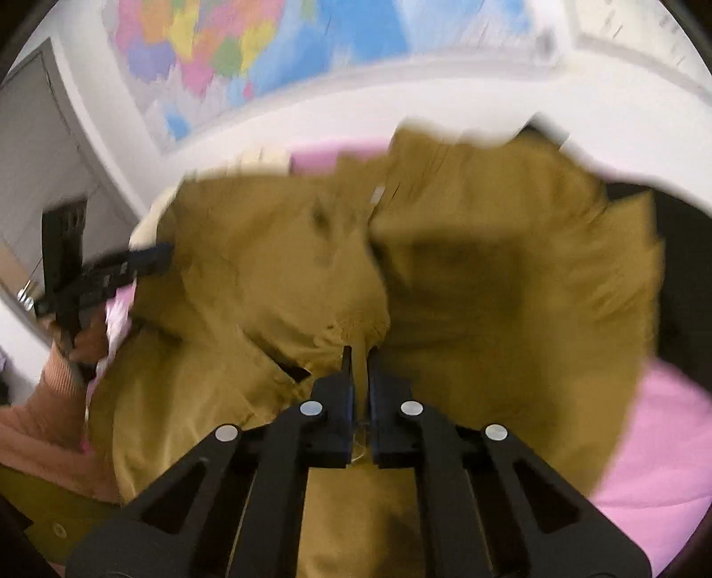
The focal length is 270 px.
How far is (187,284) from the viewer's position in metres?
0.258

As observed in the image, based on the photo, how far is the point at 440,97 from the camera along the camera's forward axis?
253 millimetres

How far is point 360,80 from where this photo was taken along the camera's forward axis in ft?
0.904

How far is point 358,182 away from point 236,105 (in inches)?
12.50

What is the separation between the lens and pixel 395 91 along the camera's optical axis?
271 millimetres

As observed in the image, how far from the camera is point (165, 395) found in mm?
216

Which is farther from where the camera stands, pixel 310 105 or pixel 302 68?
pixel 310 105

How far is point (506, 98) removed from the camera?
214 mm

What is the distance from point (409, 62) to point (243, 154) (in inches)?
13.02

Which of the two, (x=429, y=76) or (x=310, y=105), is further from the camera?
(x=310, y=105)

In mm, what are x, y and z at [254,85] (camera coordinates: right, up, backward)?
(-165, 331, -332)

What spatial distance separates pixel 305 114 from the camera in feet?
1.155

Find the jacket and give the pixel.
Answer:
(490, 276)

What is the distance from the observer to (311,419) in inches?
2.83

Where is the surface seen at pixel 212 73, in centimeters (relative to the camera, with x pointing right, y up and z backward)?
(-26.0, 39.0, -32.9)

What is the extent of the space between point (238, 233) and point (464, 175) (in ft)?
0.705

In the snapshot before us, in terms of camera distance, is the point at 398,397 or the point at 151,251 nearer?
the point at 398,397

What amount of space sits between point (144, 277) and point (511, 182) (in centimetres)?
35.7
